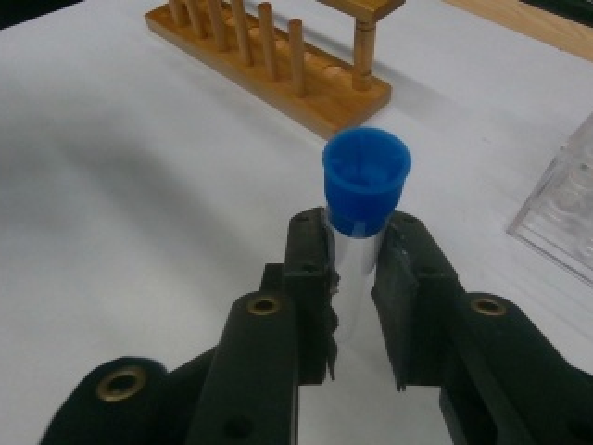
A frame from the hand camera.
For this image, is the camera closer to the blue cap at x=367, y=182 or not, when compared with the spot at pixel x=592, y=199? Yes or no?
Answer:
yes
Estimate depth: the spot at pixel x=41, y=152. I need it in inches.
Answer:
11.9in or so.
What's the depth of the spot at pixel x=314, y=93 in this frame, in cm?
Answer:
Roughly 30.3cm from the viewpoint.
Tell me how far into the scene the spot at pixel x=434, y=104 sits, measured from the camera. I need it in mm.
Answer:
Somewhere near 313mm.
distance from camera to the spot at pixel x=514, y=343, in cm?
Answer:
Approximately 6.0cm.
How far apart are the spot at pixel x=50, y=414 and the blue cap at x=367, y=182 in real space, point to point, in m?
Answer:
0.202m or so.
